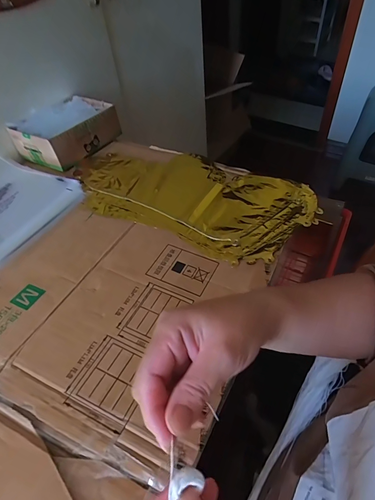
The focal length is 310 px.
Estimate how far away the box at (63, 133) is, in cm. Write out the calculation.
Opposite edges: (19, 154), (115, 107)
Real span ≈ 22.8 cm
Span in pixels = √((115 - 19)² + (154 - 107)²) = 107 px
Distance = focal length · real span / span in pixels = 310 · 22.8 / 107 = 66.1 cm
